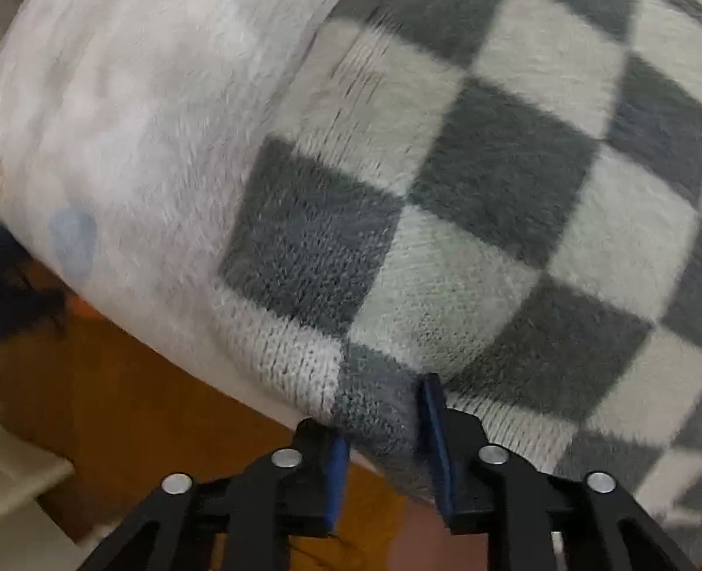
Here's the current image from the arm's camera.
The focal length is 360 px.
Query: For this image, determine the depth of the surface at (172, 103). (Unit: inches) Just the number.
Result: 6.8
Query: For this image, determine the depth of the surface at (479, 140). (Unit: inches) Just the number.
Result: 4.4
Query: For this image, determine the depth of the surface at (448, 193). (Unit: inches) Just the number.
Result: 4.5
Query: For this image, determine the depth of the surface at (212, 98). (Unit: inches) Just the number.
Result: 6.6
Query: For this image, determine the depth of the surface at (389, 148). (Unit: inches) Just the number.
Result: 4.6
Query: For this image, determine the depth of the surface at (612, 261). (Unit: inches) Just the number.
Result: 4.2
Query: I'm wondering how far the surface at (612, 261) is from the surface at (389, 148). (Unit: inches) Just the number.
Result: 3.6
